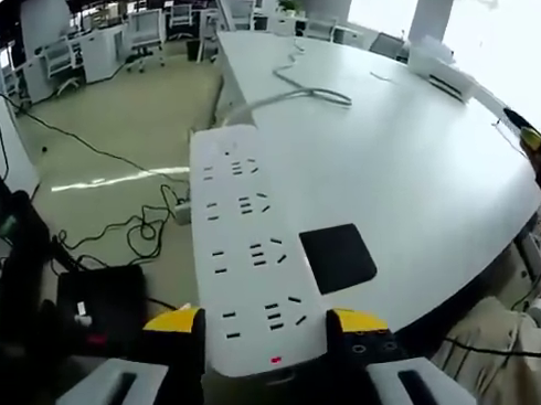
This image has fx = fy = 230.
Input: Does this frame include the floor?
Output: Yes.
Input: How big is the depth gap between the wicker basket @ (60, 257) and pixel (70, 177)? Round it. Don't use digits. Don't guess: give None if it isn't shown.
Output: None
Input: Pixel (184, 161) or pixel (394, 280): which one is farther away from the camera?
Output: Pixel (184, 161).
